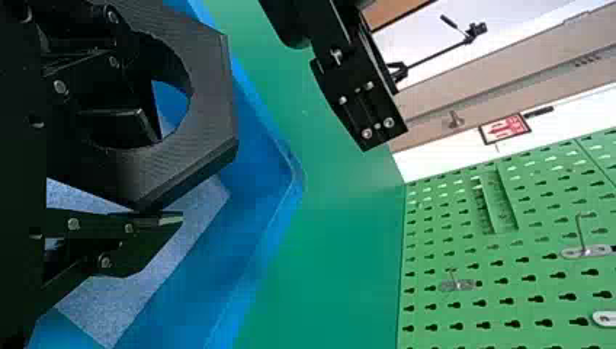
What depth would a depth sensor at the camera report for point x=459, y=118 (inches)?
62.2
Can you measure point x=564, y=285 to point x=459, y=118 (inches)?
45.0
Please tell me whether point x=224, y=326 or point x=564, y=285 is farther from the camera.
point x=564, y=285
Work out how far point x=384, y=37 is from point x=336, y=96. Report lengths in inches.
104.4
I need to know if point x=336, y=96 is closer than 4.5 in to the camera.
No.
